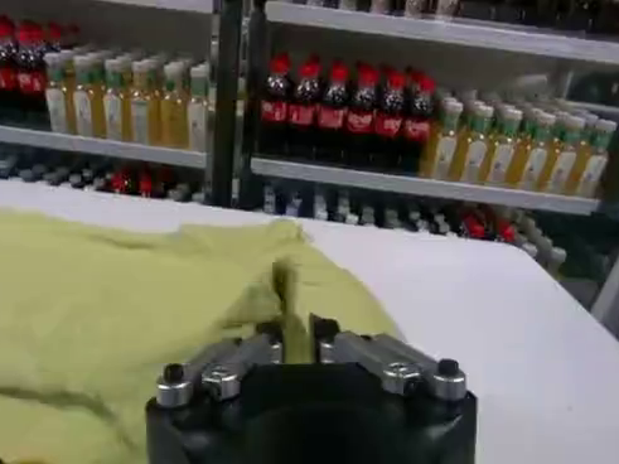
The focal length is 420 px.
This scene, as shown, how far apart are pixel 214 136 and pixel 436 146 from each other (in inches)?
21.35

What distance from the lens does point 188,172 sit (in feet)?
4.146

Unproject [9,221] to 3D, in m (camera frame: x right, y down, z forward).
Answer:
(-0.341, -0.012, 0.452)

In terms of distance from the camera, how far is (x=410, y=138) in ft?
3.456

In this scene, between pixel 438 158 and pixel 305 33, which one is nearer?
pixel 438 158

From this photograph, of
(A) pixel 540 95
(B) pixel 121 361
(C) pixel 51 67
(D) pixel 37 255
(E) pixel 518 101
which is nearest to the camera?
(B) pixel 121 361

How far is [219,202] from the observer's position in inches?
39.78

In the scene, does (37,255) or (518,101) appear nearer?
(37,255)

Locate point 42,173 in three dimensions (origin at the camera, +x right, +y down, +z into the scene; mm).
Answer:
(-790, -173, 1188)

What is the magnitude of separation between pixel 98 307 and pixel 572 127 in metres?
1.114

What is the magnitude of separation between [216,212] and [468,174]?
75.1 cm

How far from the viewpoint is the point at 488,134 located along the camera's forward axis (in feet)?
3.456

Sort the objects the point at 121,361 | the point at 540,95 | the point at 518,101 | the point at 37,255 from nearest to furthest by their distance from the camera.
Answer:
the point at 121,361
the point at 37,255
the point at 518,101
the point at 540,95

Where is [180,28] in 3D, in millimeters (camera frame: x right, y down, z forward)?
(-385, -606, 1232)

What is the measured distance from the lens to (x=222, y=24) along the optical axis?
861 mm

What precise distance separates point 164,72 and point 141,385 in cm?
92.7

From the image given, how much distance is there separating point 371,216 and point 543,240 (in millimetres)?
485

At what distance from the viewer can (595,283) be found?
111.7 cm

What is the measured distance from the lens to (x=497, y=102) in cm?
109.1

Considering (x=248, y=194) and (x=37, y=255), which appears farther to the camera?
(x=248, y=194)

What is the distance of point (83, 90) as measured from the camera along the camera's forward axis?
3.342 feet

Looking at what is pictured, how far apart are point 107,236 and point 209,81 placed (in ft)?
1.841

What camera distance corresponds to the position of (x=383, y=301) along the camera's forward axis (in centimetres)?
42.5
